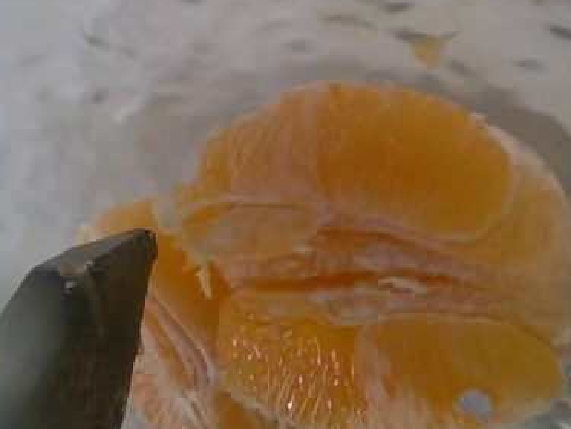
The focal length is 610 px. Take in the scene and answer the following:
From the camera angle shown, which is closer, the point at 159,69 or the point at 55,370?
the point at 55,370

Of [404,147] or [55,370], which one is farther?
[404,147]

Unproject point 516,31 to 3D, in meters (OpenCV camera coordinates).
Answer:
(0.035, -0.028, 0.090)

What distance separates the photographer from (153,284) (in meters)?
0.110

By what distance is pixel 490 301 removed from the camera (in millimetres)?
86

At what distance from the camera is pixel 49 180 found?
117 millimetres

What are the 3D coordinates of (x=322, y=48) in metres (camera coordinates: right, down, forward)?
(0.006, -0.028, 0.099)

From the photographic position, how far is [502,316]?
86 millimetres

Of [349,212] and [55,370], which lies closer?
[55,370]

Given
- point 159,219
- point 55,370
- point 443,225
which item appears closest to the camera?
point 55,370

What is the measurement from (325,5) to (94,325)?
5.9cm

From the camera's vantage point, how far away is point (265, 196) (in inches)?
3.84

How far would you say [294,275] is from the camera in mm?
99

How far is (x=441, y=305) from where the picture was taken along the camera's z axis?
8.9cm

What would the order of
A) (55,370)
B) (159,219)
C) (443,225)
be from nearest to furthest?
(55,370)
(443,225)
(159,219)

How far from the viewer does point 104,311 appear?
0.263ft

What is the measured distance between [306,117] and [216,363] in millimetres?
46

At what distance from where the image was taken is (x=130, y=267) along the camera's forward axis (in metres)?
0.093

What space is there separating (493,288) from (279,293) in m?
0.035

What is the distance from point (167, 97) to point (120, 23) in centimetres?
1.5

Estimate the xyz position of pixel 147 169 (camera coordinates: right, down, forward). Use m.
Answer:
(-0.026, -0.009, 0.115)
